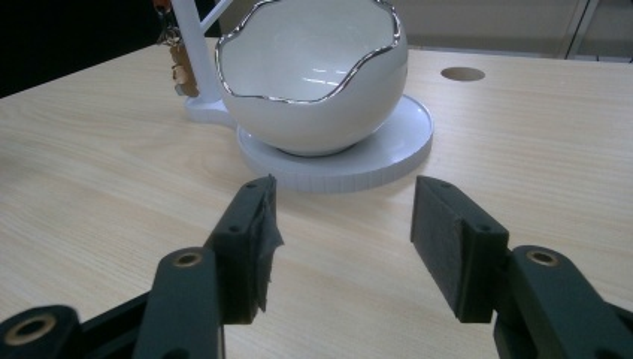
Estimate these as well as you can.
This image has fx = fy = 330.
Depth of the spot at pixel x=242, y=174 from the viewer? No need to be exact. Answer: 25 cm
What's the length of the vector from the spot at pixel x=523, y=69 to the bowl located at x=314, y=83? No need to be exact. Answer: 28 cm
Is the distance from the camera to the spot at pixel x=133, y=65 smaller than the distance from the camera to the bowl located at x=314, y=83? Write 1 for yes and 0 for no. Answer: 0
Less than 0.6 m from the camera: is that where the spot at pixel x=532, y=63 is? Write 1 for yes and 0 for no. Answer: 1
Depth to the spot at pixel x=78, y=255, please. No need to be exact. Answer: 20 cm
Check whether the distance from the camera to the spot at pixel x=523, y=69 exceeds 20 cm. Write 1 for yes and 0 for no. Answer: 1
